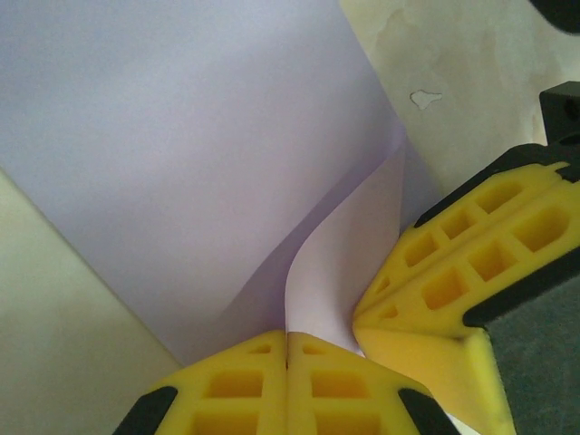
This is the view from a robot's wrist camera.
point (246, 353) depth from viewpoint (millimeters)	78
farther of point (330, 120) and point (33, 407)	point (330, 120)
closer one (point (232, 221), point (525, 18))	point (232, 221)
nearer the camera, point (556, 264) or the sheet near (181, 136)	point (556, 264)
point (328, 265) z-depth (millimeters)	102
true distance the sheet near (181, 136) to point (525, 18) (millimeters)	169
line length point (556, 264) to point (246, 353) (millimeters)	63
